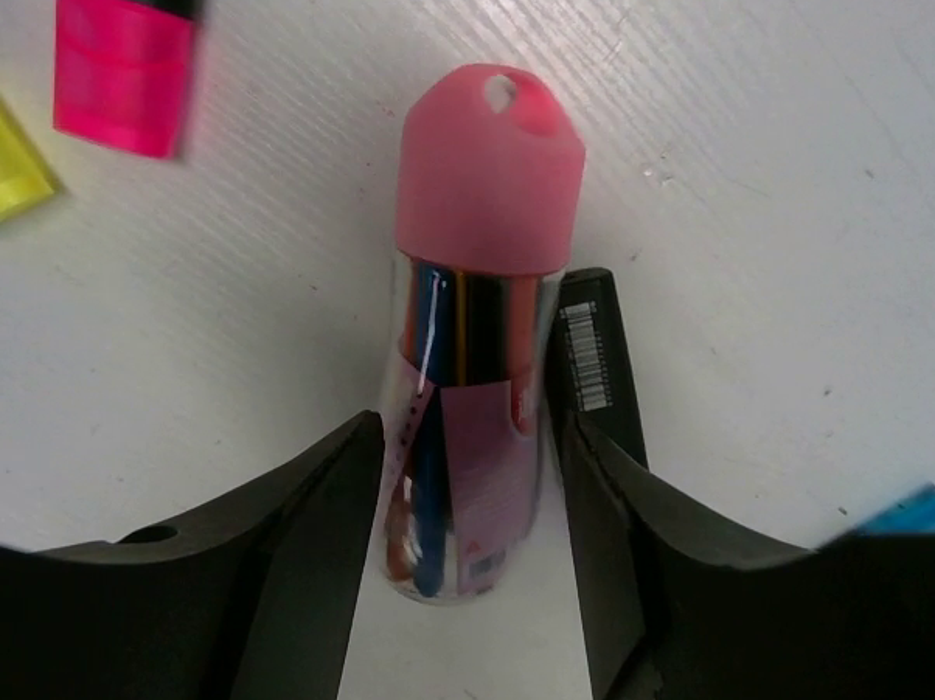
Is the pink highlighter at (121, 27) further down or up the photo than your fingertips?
The pink highlighter at (121, 27) is further up in the photo.
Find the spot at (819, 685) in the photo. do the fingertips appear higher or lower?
The fingertips are higher in the photo.
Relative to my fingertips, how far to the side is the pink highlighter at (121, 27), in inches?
2.9 inches to the left, more or less.
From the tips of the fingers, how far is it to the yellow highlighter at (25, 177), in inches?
Roughly 4.9 inches.
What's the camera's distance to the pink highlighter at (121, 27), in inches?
5.1 inches or so.
